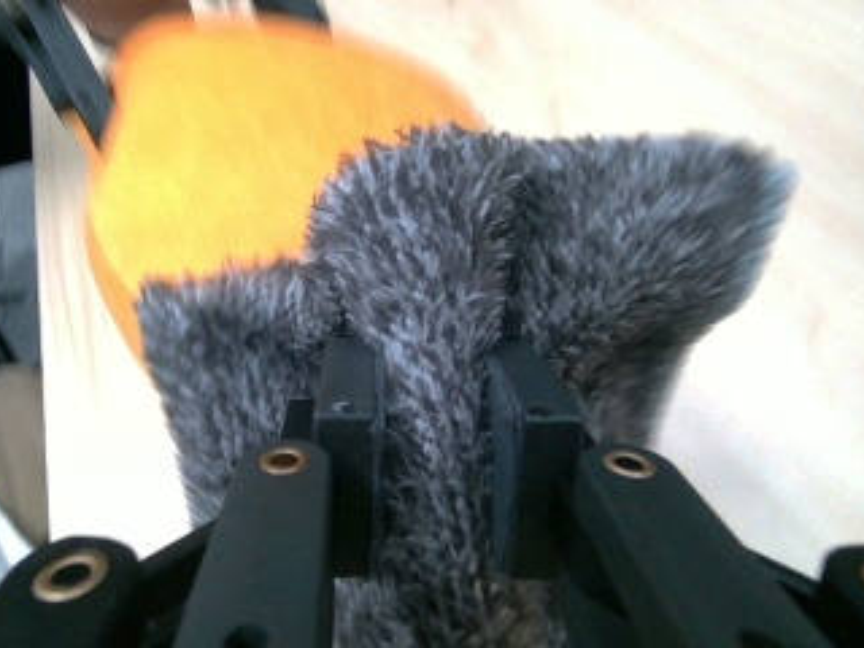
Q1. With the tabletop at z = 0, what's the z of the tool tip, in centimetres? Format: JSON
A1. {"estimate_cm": 7.6}

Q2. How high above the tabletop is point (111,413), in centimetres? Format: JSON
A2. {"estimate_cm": 0.0}

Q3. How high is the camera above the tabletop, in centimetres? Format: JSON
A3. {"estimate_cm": 17.1}

